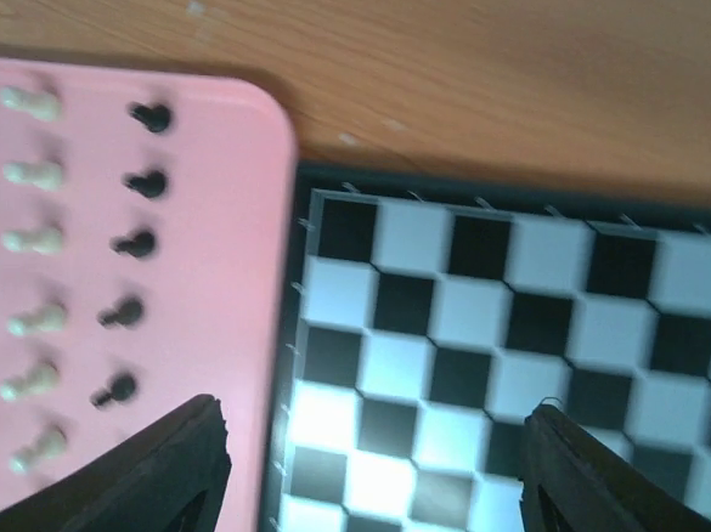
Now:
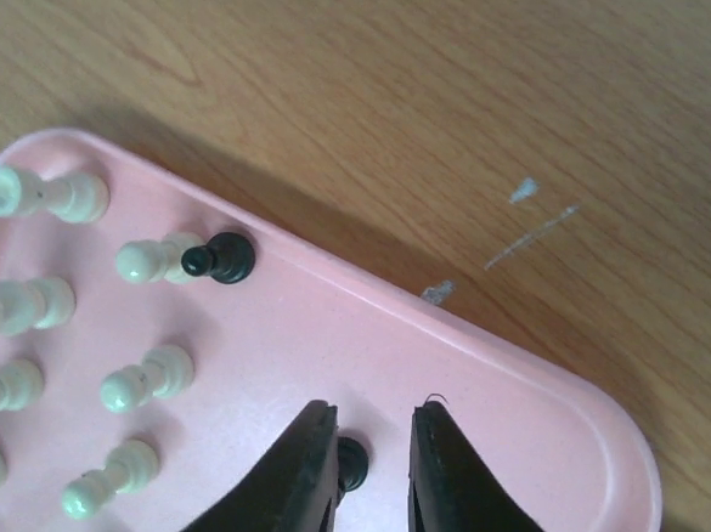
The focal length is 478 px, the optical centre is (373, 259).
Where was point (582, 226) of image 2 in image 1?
[223, 14]
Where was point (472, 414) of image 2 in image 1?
[203, 129]
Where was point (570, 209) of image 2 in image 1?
[215, 8]
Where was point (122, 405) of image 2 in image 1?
[14, 172]
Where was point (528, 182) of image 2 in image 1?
[191, 3]
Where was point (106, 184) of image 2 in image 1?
out of view
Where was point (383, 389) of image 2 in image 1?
[158, 136]
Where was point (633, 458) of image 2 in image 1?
[269, 107]
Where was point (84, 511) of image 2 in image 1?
[13, 241]
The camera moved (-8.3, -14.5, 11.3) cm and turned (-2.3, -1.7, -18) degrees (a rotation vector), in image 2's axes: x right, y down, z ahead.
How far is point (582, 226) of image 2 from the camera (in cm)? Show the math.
Same point in image 1: (223, 14)
Lens distortion: small
Without the rotation = (223, 14) rotated by (2.3, 1.7, 18) degrees = (322, -42)
Shift in y = -42 - 226 = -268 px
Pixels from centre = -42 - 259 = -301 px
Depth = (focal length * move down - pixels from centre * move ahead) / shift = (478 * (-14.5) - (-301) * 11.3) / (-268) = (-6931 - (-3401.3)) / (-268) = -3529.7 / (-268) = 13.2 cm
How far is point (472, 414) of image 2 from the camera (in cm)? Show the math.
Same point in image 1: (203, 129)
Lens distortion: small
Without the rotation = (203, 129) rotated by (2.3, 1.7, 18) degrees = (268, 65)
Shift in y = 65 - 414 = -349 px
Pixels from centre = 65 - 259 = -194 px
Depth = (focal length * move down - pixels from centre * move ahead) / shift = (478 * (-14.5) - (-194) * 11.3) / (-349) = (-6931 - (-2192.2)) / (-349) = -4738.8 / (-349) = 13.6 cm
